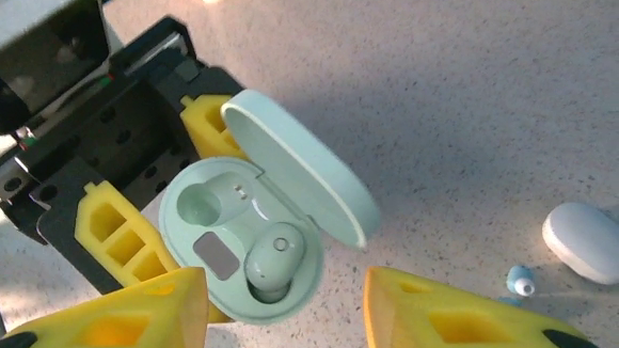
Report the distance the pale earbud at pixel (x=275, y=254) lies ahead of the fingertips along the gripper's heading. I need it in centimetres. Leave out the unit.

2.7

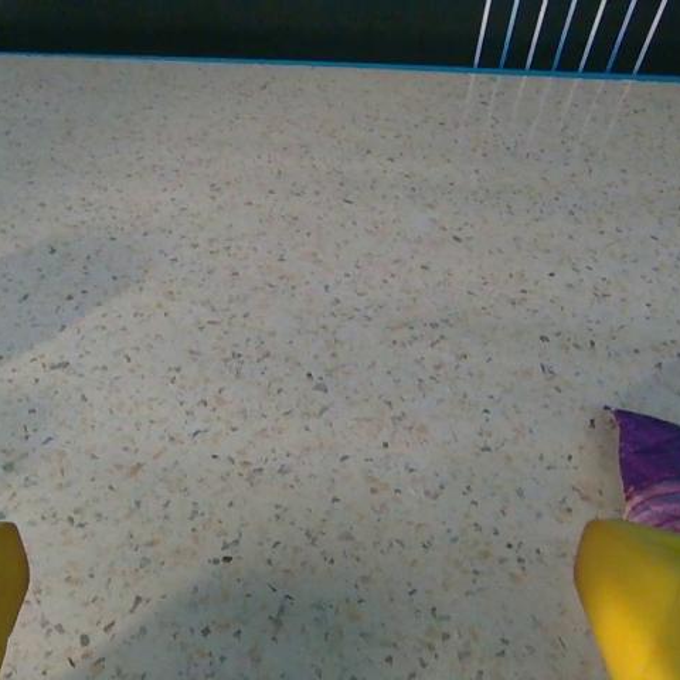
Report the distance the purple snack packet at pixel (x=665, y=456) lies ahead of the fingertips along the gripper's heading. I need it in centimetres. Leave out the unit.

5.5

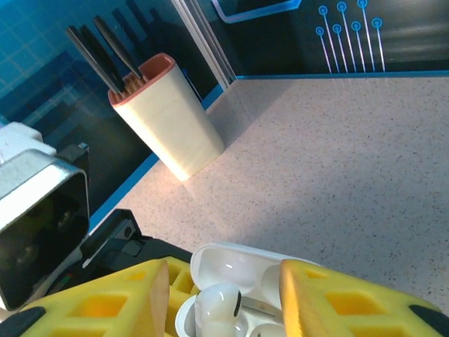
Report the distance the earbud at pixel (x=217, y=304) lies ahead of the fingertips along the gripper's heading. I need it in centimetres. Leave out the unit.

0.8

